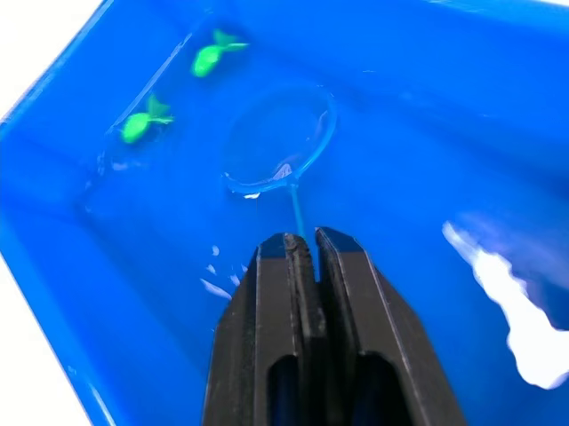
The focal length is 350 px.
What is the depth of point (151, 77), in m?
0.225
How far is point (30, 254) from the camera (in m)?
0.147
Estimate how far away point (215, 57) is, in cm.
21.4
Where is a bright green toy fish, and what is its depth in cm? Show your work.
Pixel: (208, 57)
Opposite edges: (192, 66), (233, 36)
Span in the image = √((233 - 192)² + (66 - 36)²) = 51 px
True span ≈ 3.2 cm
Depth = focal length · true span / span in the image = 350 · 3.2 / 51 = 22.0 cm
